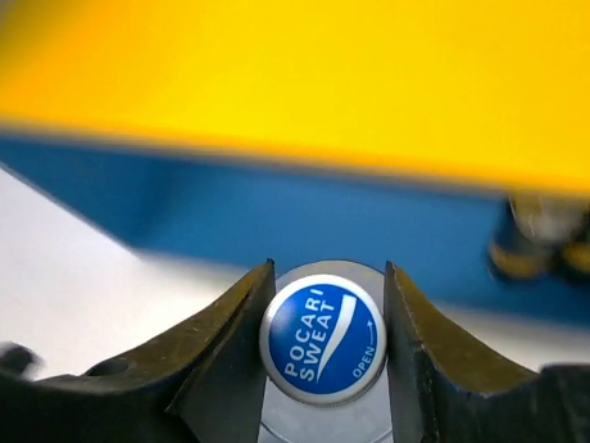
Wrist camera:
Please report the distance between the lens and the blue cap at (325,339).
11.7 cm
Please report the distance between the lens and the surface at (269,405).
13.6 cm
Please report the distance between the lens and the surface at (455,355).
7.9 cm
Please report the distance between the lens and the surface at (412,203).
53.3 cm
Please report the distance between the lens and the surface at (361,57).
29.4 cm
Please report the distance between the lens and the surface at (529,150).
24.6 cm
